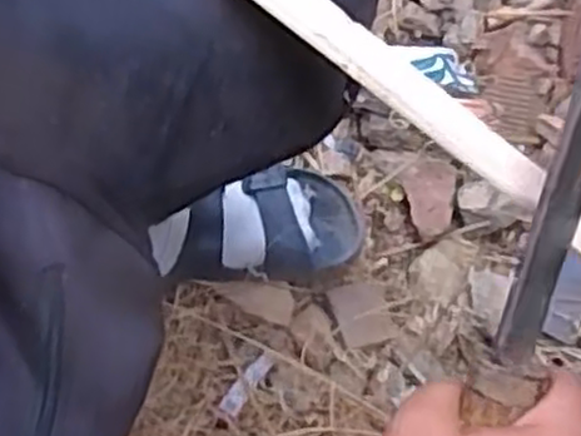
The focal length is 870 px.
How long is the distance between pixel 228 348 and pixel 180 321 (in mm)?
47

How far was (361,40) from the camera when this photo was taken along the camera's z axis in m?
0.381

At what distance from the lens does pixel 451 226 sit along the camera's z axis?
787 millimetres

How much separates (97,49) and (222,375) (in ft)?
1.274

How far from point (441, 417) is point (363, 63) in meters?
0.150

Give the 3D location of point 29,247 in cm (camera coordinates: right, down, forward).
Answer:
(-9.9, 1.1, 32.3)

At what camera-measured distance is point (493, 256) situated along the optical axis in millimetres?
795

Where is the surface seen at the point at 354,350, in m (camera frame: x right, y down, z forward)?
(0.052, 0.109, 0.724)

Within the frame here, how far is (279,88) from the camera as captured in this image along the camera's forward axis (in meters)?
0.410

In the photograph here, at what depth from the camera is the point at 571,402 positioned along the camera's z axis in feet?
1.155

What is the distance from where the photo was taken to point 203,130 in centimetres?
42.5

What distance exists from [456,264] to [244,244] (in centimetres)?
19.4

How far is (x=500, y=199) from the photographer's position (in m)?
0.771

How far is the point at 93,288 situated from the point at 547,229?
0.616 ft

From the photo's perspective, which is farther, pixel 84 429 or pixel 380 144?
pixel 380 144

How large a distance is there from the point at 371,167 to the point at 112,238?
45.4 cm

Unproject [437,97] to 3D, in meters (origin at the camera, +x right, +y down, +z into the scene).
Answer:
(0.062, -0.052, 0.377)

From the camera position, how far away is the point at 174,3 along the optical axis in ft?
1.265

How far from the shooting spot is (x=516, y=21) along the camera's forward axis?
2.704ft
